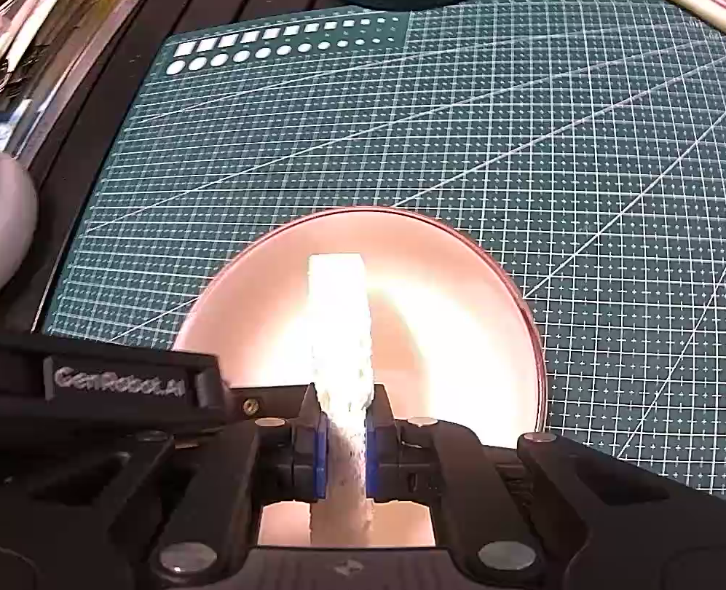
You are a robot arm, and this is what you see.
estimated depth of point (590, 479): 74 mm
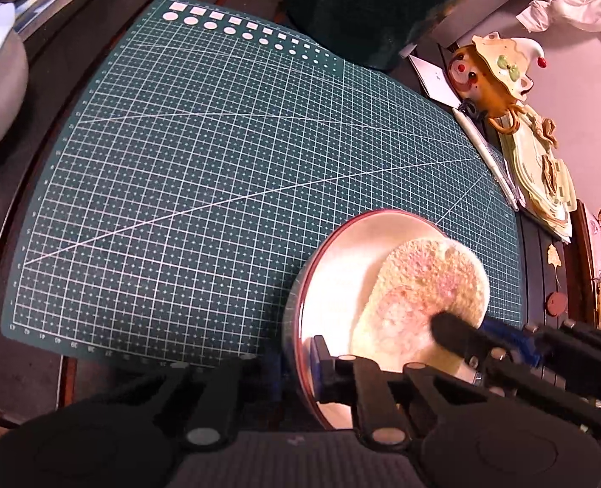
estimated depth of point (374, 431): 56 mm
